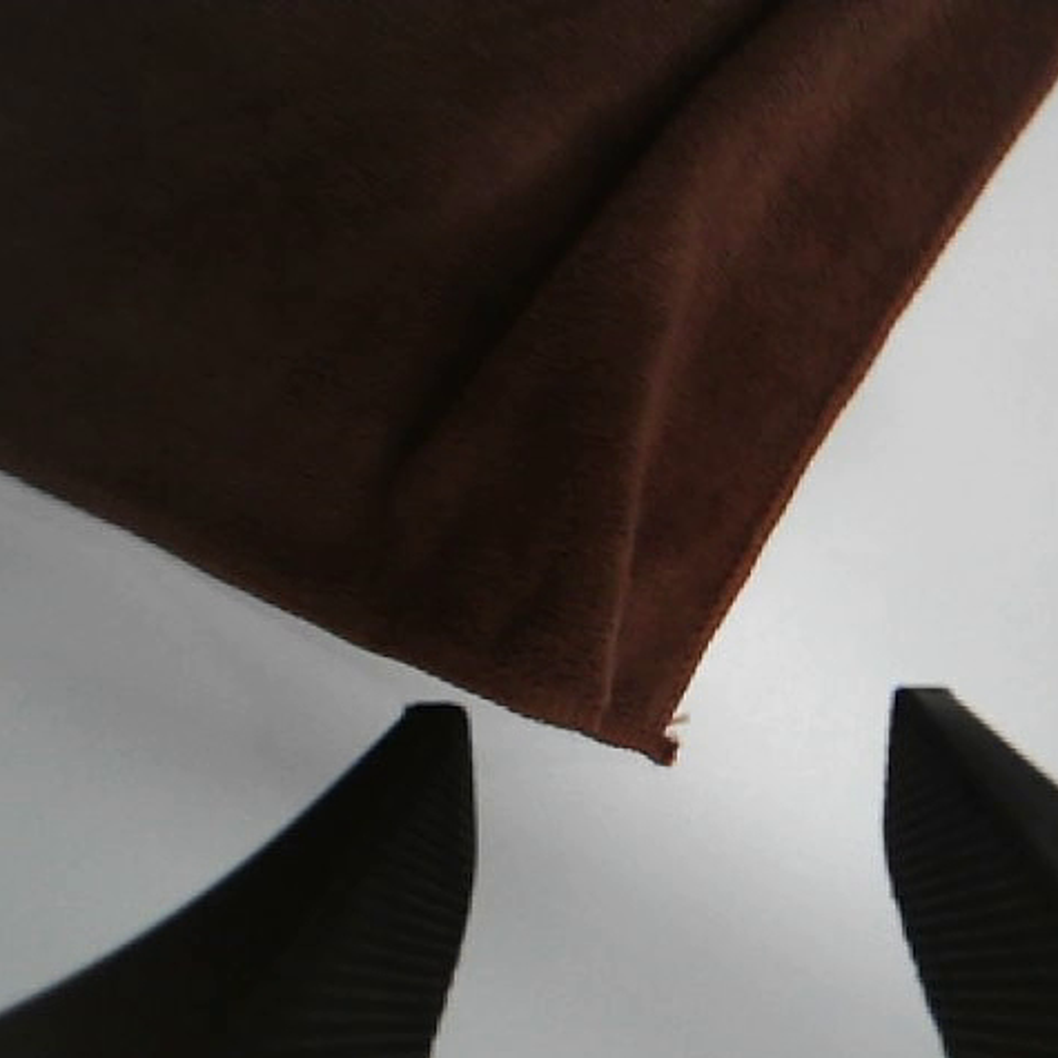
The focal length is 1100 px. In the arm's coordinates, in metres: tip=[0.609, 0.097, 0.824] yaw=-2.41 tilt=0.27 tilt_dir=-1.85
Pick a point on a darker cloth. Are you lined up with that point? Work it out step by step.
Darker cloth: pixel (457, 321)
Going straight down, the gripper lands at: (568, 583)
Error right in the picture ≈ -0.017 m
Error up in the picture ≈ 0.044 m
Picture right, in the arm's axes = (cos(yaw), sin(yaw)) = (cos(-2.41), sin(-2.41)) = (-0.744, -0.668)
Picture up, in the arm's axes = (-sin(yaw), cos(yaw)) = (0.668, -0.744)
Move = error right × picture right + error up × picture up = -0.017 × (-0.744, -0.668) + 0.044 × (0.668, -0.744) = (0.042, -0.021) m
Target = tip + move = (0.609, 0.097) + (0.042, -0.021) = (0.651, 0.076) m
Length of the move = √(0.042² + (-0.021)²) = 0.047 m
Lined up (within 0.02 m)? 0.047 ≥ 0.02, so no
